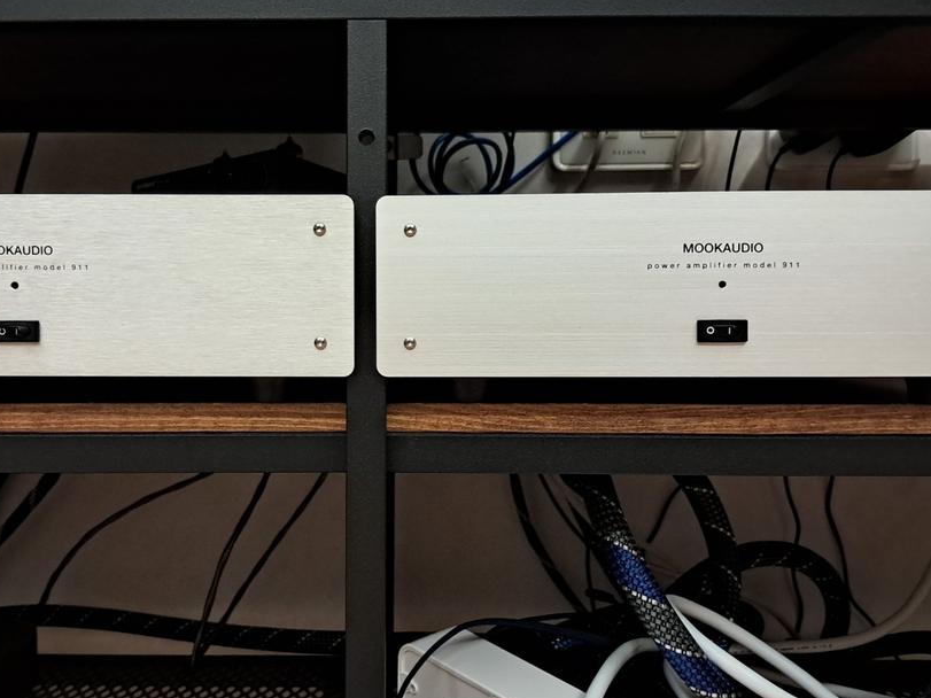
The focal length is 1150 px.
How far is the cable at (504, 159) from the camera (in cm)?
113.0
